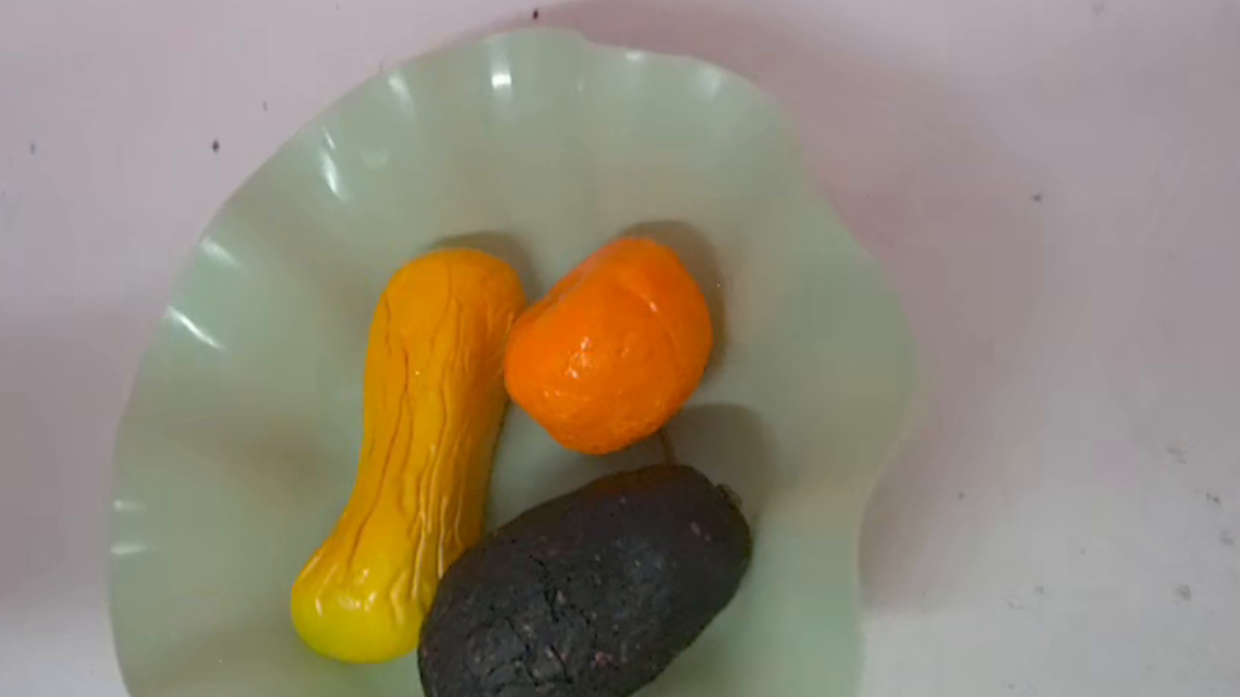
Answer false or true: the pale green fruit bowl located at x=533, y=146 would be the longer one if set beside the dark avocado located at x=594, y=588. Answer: true
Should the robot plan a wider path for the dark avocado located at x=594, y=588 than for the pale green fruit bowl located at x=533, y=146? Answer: no
